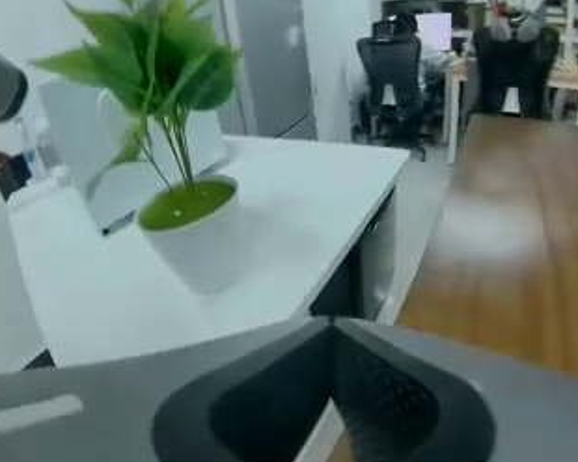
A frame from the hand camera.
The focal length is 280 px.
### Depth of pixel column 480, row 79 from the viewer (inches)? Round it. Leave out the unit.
51

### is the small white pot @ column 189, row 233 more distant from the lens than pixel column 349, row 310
No.

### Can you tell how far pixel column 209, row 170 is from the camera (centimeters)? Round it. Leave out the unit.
58

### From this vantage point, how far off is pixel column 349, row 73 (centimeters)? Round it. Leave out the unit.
202

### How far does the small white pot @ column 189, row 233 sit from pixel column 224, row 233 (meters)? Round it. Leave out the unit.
0.04

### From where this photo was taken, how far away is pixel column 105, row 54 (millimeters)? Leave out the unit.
174

